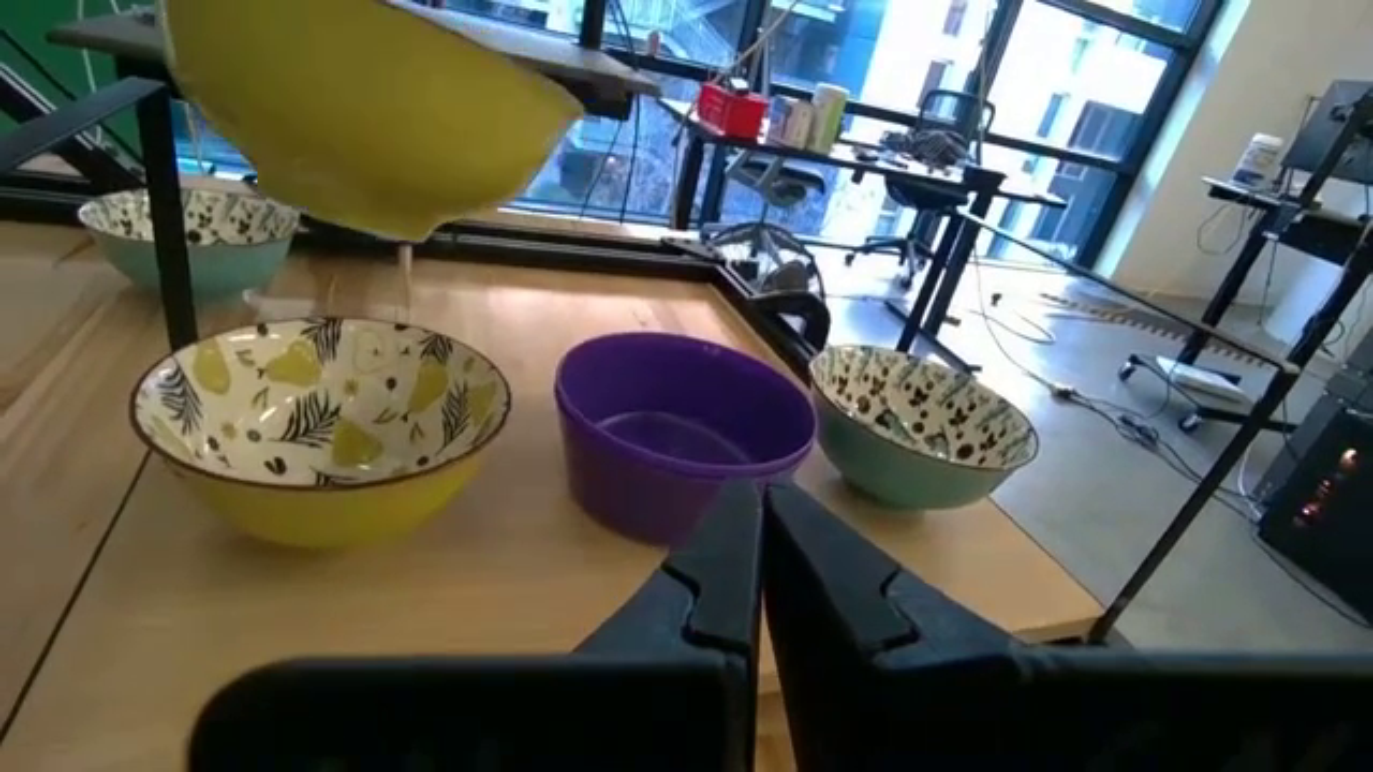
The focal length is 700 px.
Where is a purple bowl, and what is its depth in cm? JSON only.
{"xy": [689, 419], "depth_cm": 36.3}
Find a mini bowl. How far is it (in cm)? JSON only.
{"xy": [241, 226], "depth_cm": 52.0}
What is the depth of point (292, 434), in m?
0.280
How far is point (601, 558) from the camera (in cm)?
27.9
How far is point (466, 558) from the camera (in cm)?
26.5
